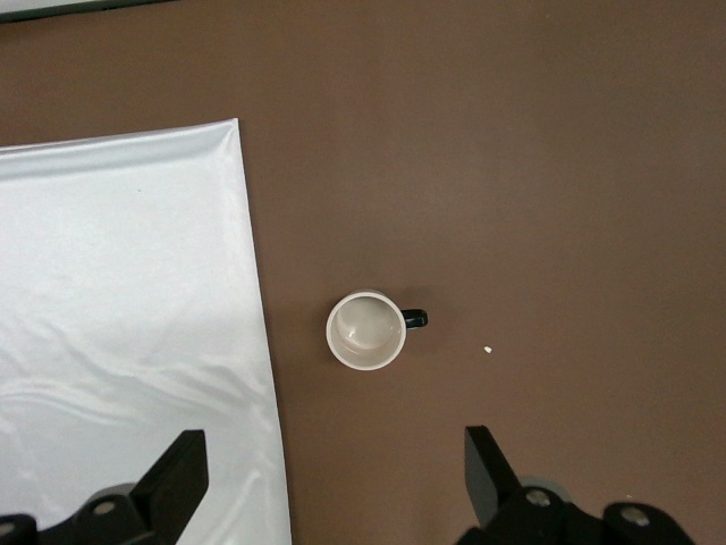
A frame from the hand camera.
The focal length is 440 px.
Sideways distance, fingertips to the cup at pixel (366, 326)?
=> Right 1.7 cm.
